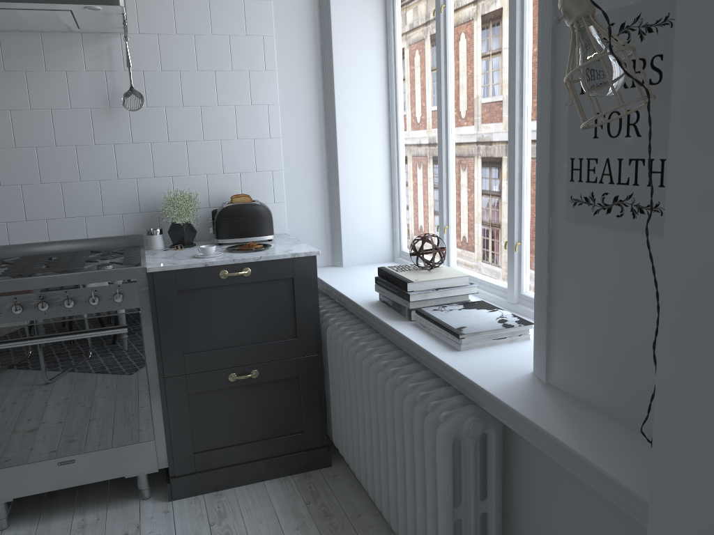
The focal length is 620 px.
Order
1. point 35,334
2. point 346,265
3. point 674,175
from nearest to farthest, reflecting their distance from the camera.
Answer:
point 674,175, point 35,334, point 346,265

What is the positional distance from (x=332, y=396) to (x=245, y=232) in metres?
0.88

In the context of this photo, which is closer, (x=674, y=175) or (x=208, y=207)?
(x=674, y=175)

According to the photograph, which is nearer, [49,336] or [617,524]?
[617,524]

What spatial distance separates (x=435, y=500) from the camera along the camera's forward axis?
188 centimetres

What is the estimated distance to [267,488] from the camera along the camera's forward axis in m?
2.75

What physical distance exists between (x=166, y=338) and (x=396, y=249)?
136 centimetres

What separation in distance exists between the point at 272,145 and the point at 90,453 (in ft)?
5.49

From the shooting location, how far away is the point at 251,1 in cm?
303

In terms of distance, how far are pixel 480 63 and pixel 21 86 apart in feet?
6.62

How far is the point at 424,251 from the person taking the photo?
2539 mm

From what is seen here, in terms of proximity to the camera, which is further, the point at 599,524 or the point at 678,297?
the point at 599,524

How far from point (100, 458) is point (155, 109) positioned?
1605 millimetres

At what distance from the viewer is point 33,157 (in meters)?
2.83

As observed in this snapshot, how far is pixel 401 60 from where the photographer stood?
10.4 ft

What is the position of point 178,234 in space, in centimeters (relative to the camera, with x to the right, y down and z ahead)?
(-85, -16, 293)

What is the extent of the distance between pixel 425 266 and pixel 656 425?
1.59m

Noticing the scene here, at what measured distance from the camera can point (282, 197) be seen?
128 inches

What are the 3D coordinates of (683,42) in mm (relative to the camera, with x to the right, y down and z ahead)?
(439, -303, 831)

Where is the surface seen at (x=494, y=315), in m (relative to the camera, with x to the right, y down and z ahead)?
(0.47, 0.16, 2.12)

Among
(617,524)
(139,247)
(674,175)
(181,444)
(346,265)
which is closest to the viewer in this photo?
(674,175)

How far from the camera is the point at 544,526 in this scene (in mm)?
1744

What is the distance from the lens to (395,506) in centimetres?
220
